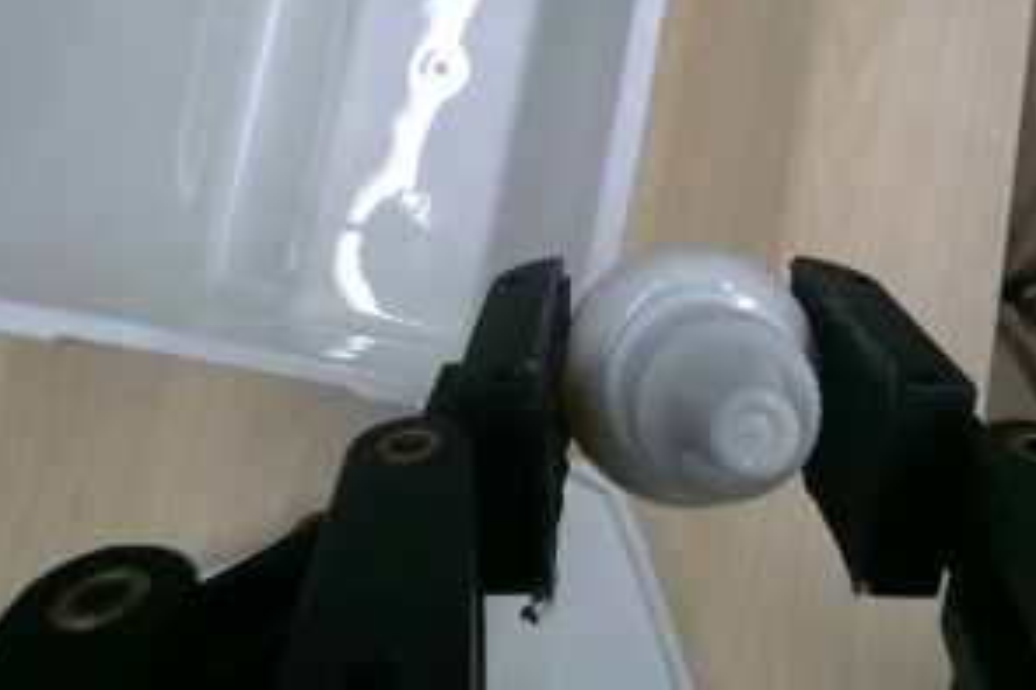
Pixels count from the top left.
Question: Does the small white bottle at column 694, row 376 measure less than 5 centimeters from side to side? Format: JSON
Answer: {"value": true}

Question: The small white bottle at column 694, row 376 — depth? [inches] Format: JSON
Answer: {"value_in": 3.2}

